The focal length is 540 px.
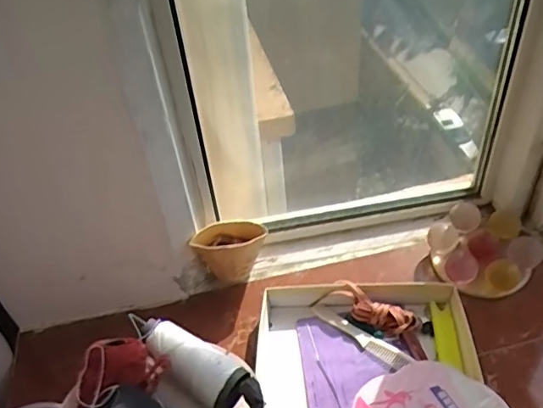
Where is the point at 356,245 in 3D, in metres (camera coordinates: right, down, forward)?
(0.116, 0.057, 0.746)

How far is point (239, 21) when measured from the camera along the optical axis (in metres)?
0.908

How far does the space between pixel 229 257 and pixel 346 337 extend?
172 millimetres

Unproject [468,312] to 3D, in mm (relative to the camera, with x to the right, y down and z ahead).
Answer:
(232, 128, 639)

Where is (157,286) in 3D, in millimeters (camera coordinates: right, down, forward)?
(-142, 103, 679)

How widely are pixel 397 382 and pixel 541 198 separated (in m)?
0.326

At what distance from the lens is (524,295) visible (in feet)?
2.168

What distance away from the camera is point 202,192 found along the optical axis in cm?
65.7

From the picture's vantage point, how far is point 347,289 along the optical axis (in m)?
0.654

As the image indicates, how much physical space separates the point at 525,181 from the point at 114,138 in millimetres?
511

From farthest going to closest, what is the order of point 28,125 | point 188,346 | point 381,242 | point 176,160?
point 381,242, point 176,160, point 188,346, point 28,125

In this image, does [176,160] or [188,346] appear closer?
[188,346]

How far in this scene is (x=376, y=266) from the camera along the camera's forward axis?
28.56 inches

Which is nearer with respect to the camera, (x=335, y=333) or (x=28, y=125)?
(x=28, y=125)

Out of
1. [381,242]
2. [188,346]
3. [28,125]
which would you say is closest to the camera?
[28,125]

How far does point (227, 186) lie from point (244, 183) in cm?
3.9

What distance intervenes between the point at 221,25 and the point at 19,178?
480mm

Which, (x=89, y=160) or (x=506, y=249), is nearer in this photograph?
(x=89, y=160)

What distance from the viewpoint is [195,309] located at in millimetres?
716

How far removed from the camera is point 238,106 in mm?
1025

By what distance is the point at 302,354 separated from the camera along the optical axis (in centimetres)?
62.9

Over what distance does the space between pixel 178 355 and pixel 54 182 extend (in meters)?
0.220

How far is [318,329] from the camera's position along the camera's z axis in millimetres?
655
